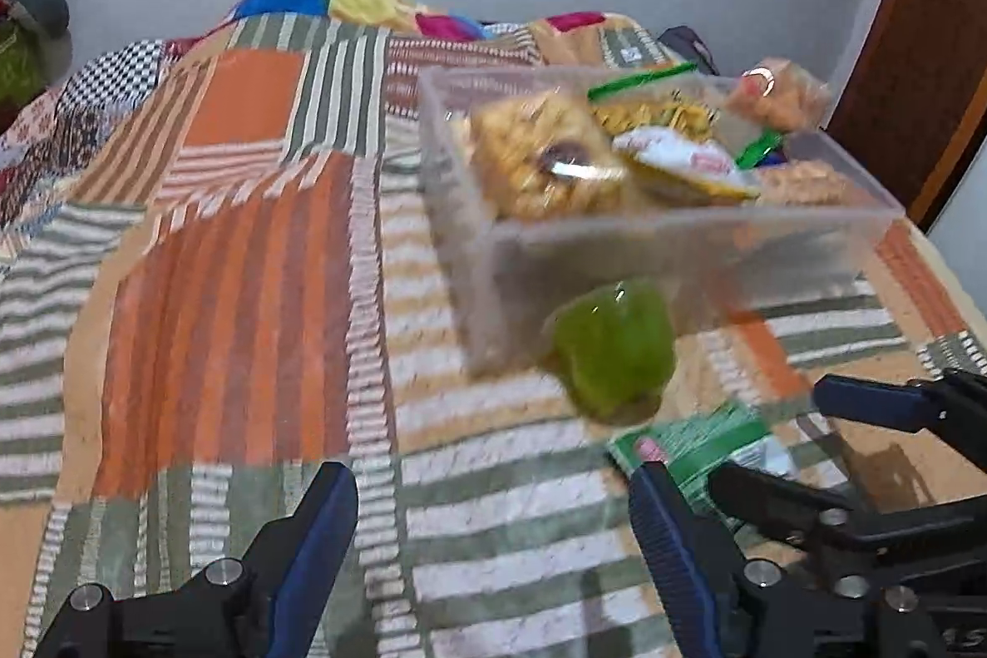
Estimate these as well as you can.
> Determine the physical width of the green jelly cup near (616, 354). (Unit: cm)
approx. 4.8 cm
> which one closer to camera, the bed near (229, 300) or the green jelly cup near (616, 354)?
the green jelly cup
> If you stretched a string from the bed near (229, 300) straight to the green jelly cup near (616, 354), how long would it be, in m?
approx. 0.192 m
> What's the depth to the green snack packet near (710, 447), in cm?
approx. 17.4 cm
